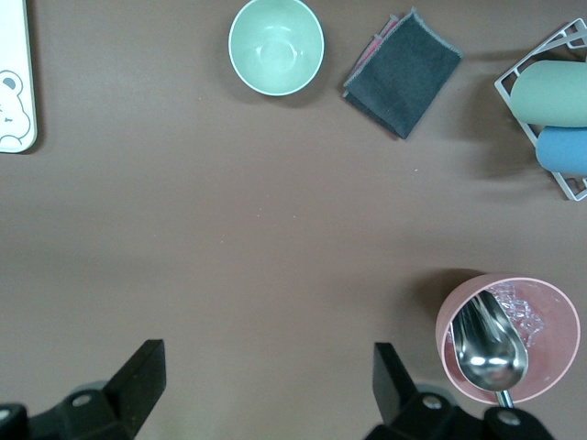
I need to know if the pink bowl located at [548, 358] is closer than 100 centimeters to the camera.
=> yes
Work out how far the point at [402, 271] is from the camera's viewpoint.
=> 56.9 centimeters
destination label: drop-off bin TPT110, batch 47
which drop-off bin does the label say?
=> TPT110
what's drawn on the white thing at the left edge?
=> a cartoon bear
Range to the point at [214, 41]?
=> 49.1 centimeters
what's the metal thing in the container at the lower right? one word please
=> spoon
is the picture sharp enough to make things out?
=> yes, it's fairly clear and the objects are easy to make out.
